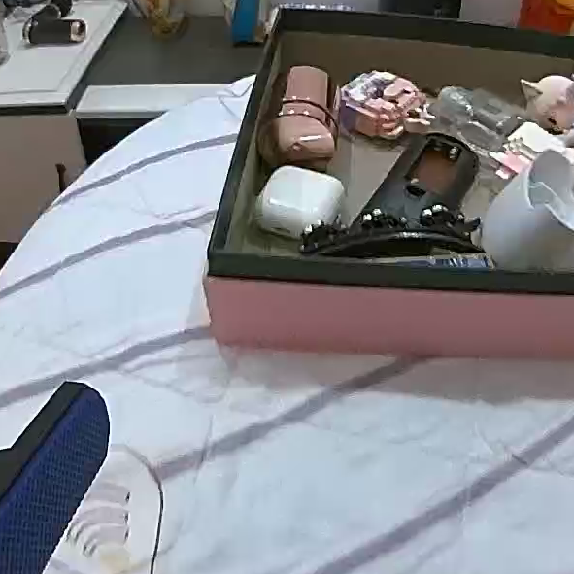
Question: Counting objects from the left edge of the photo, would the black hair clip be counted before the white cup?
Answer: yes

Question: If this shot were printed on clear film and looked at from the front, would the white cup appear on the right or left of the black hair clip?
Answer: right

